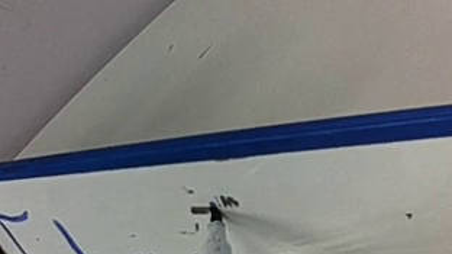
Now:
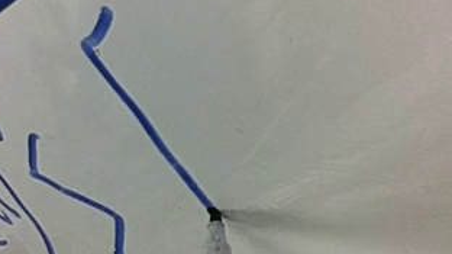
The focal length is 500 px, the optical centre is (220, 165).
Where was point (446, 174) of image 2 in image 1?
out of view
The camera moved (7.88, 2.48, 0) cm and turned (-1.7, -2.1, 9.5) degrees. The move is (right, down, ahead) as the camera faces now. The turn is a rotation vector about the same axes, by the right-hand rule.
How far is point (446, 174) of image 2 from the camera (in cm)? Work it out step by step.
Same point in image 1: out of view, so can't triangulate
Depth: about 11.0 cm
